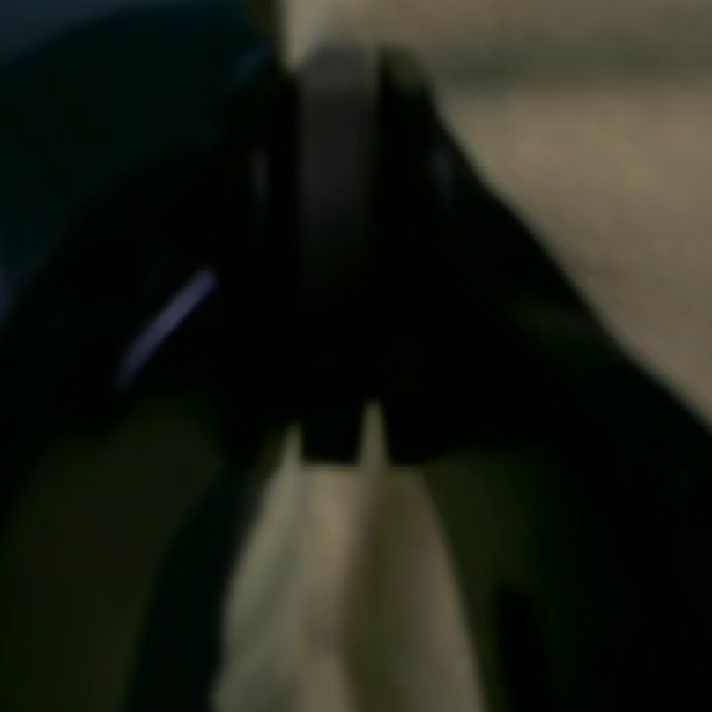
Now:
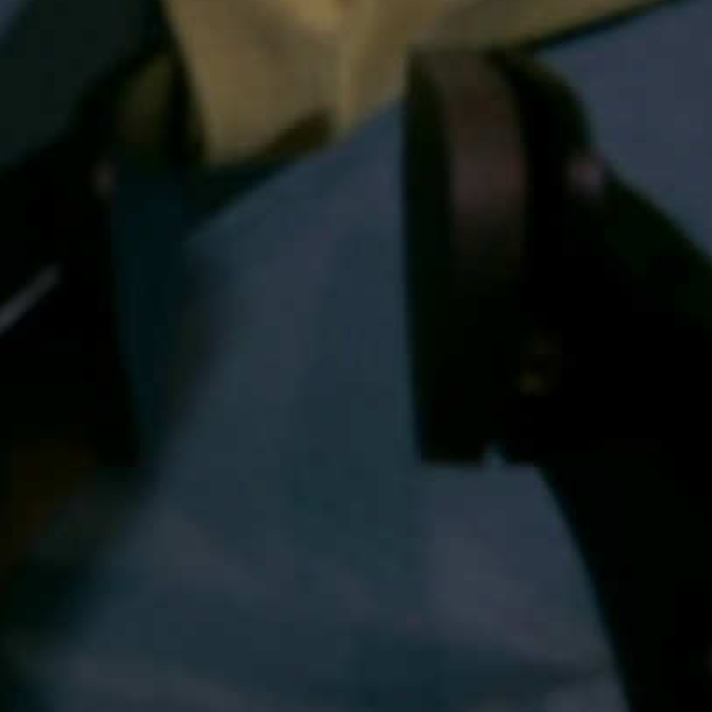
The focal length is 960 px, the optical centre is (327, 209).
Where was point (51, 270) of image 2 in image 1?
on the gripper
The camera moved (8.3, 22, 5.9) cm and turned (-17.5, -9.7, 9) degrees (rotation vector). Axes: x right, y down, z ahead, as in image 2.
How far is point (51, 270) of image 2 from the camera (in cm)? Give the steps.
Match in image 1: it moves with the camera, so can't triangulate
Depth by eye ≈ 7.8 cm
